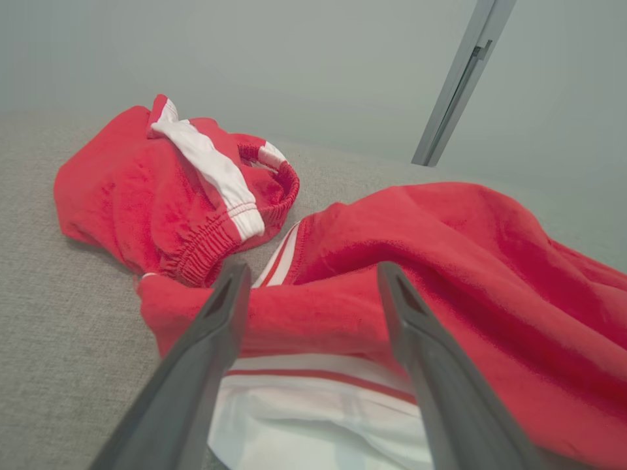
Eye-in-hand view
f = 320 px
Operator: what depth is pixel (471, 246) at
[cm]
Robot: Roughly 17.0 cm
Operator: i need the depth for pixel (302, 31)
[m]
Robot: Roughly 0.540 m
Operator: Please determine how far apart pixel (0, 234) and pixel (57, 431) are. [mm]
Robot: Roughly 139 mm
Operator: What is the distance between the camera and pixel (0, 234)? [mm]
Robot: Roughly 196 mm
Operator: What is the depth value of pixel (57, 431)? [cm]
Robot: Roughly 12.7 cm
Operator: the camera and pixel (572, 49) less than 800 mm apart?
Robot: Yes
